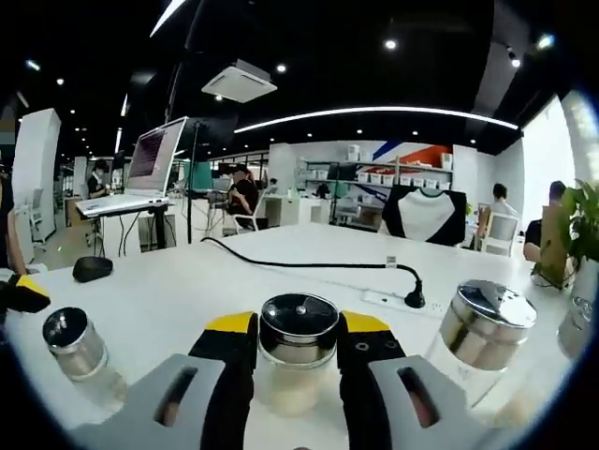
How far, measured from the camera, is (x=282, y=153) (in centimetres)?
540.4

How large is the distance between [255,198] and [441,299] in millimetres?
2257

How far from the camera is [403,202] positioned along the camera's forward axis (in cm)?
92.6

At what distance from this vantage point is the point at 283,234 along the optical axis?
0.705 m

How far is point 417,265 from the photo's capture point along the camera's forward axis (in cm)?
44.4

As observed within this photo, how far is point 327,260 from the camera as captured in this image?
0.472m

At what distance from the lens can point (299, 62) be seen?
7.601 feet

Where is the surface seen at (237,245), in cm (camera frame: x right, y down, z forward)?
(-16.8, 5.6, 53.1)

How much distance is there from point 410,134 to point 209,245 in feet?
17.587

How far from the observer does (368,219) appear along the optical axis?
4.238 m

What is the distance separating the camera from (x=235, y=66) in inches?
75.33

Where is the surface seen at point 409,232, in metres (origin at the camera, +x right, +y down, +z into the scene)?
(0.546, 0.038, 0.859)

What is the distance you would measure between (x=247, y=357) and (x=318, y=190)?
5.362 m

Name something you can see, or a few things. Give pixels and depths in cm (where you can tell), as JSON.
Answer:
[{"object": "capped jar", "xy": [482, 347]}, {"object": "seasoning bottle", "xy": [298, 352], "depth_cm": 8.7}, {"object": "white worktop", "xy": [187, 291], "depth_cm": 26.3}, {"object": "small shaker", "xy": [80, 355]}]

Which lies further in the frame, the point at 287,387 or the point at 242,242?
the point at 242,242

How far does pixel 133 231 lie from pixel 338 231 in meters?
1.753

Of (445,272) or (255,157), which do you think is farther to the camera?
(255,157)
